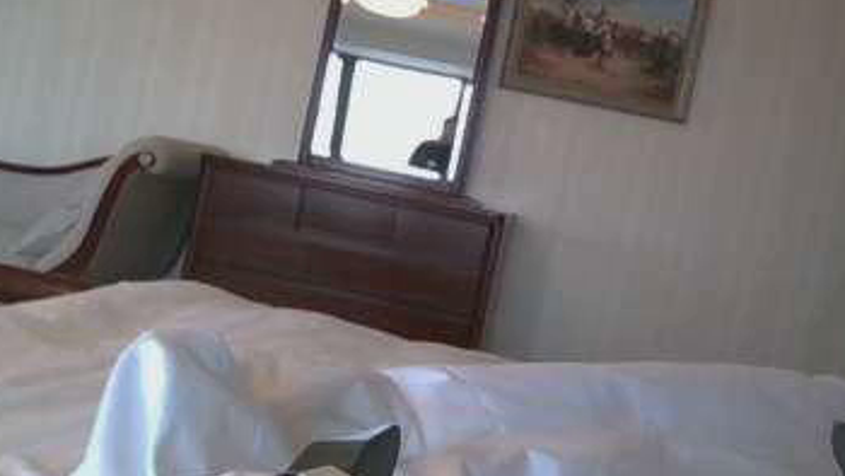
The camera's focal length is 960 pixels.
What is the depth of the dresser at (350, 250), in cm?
346.5
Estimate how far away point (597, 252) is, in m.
3.85
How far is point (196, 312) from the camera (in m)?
1.77
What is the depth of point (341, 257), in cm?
340.8
